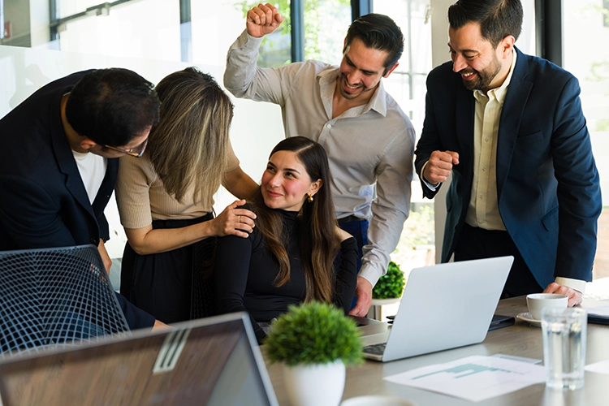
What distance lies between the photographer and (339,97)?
269 cm

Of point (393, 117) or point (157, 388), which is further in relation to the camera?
point (393, 117)

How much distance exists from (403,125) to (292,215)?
59 cm

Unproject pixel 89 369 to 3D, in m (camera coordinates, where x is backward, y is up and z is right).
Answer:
(-0.79, -0.20, -0.25)

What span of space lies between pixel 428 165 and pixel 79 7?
1952 mm

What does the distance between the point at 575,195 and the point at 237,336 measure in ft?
5.35

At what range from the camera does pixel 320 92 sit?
2.69 metres

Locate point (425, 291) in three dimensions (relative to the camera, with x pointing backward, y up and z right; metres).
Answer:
(-1.37, -0.18, 0.25)

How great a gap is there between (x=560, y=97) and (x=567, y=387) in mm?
1265

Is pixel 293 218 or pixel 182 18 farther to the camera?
pixel 182 18

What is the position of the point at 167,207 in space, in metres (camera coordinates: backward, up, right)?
(-2.26, -0.02, -0.46)

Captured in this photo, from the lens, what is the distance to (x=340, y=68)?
100 inches

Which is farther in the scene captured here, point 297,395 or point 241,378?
point 297,395

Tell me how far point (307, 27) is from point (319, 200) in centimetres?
201

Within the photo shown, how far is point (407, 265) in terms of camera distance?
15.1ft

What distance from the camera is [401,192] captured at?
8.61ft

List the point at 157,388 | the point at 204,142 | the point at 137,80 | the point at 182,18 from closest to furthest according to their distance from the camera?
the point at 157,388 < the point at 137,80 < the point at 204,142 < the point at 182,18

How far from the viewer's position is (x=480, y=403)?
3.68 ft

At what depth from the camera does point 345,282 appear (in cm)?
238

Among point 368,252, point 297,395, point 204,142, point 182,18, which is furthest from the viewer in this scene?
point 182,18

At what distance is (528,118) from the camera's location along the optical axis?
7.36 feet

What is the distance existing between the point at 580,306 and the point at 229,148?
124cm

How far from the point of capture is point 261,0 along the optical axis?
394 cm
